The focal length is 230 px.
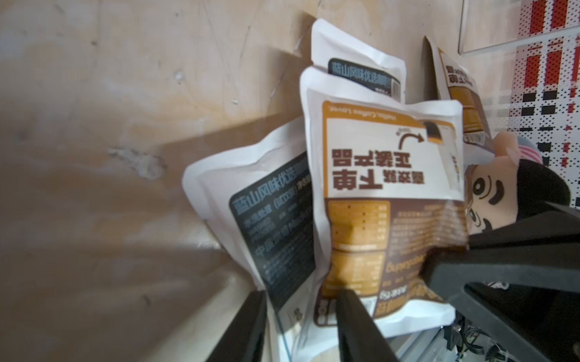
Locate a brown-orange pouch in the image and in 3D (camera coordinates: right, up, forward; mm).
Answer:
(376, 182), at (37, 0, 95)

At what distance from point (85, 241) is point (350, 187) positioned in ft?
0.302

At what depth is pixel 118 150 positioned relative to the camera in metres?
0.079

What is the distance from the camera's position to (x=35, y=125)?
0.067 meters

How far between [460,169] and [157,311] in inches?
5.84

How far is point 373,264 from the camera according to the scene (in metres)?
0.096

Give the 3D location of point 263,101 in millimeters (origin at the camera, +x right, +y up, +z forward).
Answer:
(-12, 36, 109)

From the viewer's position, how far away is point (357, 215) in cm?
9.3

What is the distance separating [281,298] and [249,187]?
0.051 m

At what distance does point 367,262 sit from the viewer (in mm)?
95

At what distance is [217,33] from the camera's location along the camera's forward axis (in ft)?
0.304

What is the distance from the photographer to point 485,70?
1.123ft

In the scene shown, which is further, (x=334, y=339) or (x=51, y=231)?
(x=334, y=339)

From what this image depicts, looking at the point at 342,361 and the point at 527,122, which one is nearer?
the point at 342,361

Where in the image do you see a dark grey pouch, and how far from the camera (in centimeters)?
[270, 225], 10.1 centimeters

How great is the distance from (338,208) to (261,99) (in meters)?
0.059

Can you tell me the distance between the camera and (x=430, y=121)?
0.365 feet

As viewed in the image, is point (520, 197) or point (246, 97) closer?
point (246, 97)

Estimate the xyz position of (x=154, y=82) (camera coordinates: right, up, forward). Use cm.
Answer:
(-4.7, 3.3, 8.2)
